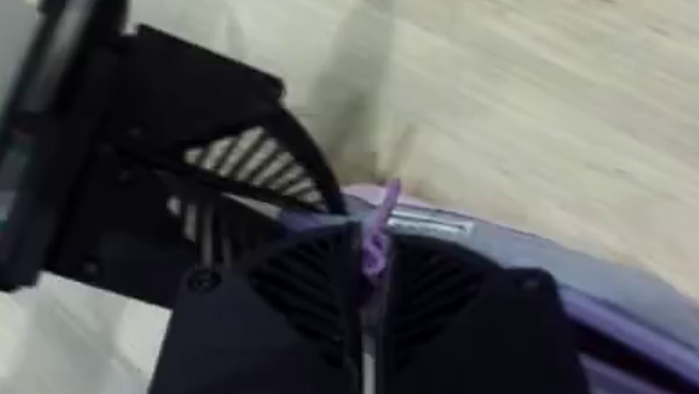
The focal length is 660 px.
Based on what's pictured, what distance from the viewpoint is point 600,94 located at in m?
0.312

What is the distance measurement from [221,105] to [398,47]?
14.9 cm

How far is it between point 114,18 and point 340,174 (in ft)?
0.507

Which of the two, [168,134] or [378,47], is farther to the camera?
[378,47]

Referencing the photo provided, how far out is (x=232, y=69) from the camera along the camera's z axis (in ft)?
0.744

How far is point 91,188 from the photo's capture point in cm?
20.6

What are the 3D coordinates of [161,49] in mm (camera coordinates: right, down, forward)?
(-62, -49, 218)

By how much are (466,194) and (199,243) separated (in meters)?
0.145

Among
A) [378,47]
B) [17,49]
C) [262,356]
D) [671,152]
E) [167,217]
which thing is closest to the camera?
[262,356]

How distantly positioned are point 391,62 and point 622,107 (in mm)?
116

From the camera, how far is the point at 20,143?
189 millimetres

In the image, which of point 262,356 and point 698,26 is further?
point 698,26

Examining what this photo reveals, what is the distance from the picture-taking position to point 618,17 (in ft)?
1.041

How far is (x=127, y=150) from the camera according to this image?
0.211 m

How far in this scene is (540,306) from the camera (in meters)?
0.138

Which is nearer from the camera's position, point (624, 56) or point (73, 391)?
point (624, 56)

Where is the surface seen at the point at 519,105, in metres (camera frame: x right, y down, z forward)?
(0.083, -0.045, 0.321)

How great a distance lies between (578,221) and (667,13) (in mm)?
110

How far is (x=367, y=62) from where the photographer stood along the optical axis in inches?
13.73

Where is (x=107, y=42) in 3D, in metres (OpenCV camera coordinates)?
(-0.075, -0.048, 0.206)

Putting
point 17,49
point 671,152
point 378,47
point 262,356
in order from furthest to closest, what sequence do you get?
1. point 378,47
2. point 671,152
3. point 17,49
4. point 262,356

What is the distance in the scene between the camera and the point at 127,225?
0.209 meters

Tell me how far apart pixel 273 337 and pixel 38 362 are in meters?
0.282
